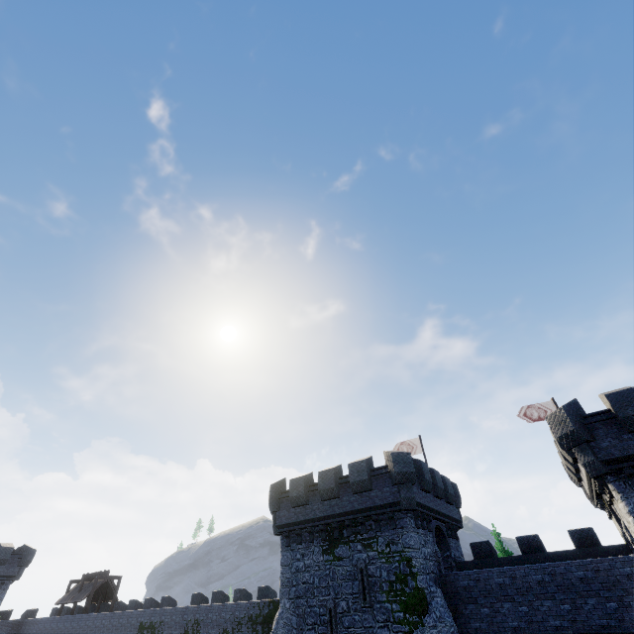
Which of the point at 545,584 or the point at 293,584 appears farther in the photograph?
the point at 293,584

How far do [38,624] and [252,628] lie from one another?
112 feet

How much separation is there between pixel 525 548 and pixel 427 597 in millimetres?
8439

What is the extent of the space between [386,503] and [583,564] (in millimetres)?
9702

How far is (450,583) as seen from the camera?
18.2 meters

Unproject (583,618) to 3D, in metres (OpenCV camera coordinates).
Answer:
(12.47, 14.10, 14.81)

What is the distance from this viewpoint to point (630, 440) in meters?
14.7

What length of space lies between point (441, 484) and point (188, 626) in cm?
2373

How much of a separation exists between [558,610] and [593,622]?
4.33 feet

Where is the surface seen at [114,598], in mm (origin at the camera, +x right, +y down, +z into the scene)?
(-23925, 33284, 37438)

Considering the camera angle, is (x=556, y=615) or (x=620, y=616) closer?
(x=620, y=616)

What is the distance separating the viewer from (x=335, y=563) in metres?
19.7

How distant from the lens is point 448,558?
71.2 feet

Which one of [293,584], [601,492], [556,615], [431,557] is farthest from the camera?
[293,584]

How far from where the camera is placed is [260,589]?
28.5 metres

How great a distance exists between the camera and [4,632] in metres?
38.0

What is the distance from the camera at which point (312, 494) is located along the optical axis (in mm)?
22484

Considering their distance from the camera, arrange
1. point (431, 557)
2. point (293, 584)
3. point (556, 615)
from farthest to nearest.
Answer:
point (293, 584)
point (431, 557)
point (556, 615)

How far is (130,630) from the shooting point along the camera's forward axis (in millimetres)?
29125

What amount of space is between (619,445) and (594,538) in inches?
332

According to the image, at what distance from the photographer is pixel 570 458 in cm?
1762

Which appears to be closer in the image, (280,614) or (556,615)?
(556,615)

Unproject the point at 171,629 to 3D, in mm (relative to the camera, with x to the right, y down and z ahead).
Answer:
(-12232, 26343, 26719)
